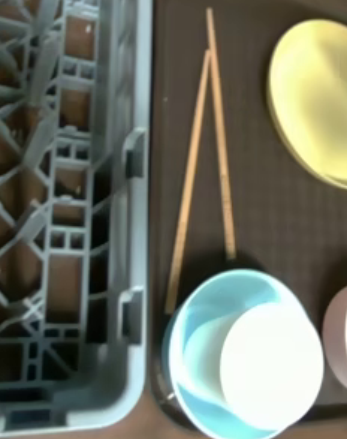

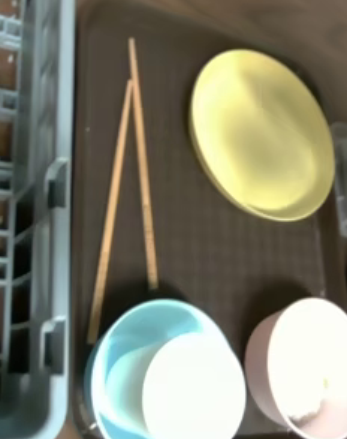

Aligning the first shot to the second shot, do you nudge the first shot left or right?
Left.

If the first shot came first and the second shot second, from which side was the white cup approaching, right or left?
Right.

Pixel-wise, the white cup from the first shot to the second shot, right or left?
Left.

